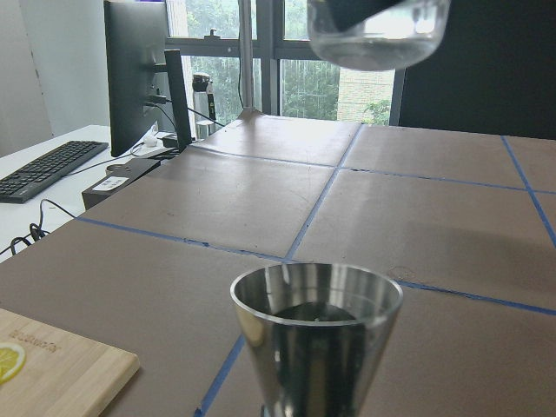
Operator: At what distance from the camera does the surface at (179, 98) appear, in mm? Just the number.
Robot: 1101
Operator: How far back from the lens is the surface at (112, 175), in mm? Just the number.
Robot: 993
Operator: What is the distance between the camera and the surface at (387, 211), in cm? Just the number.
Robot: 75.3
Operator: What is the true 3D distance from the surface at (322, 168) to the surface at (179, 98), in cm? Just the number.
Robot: 45.6
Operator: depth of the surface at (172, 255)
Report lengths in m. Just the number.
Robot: 0.620
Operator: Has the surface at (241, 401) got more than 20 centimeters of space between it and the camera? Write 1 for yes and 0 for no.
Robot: 1
